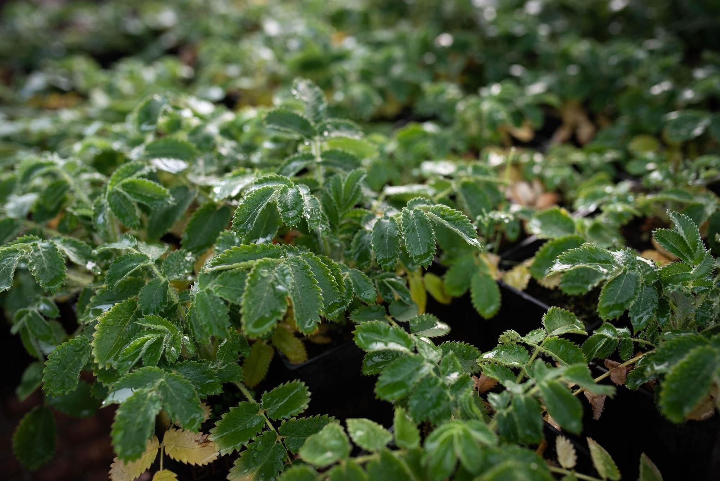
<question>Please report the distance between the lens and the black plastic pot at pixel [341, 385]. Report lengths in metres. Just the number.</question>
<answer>0.382</answer>
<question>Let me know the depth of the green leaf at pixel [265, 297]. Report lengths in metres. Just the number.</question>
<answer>0.290</answer>
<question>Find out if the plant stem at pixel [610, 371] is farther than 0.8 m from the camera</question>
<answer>Nope</answer>
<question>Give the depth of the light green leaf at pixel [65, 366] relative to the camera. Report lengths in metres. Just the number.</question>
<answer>0.324</answer>
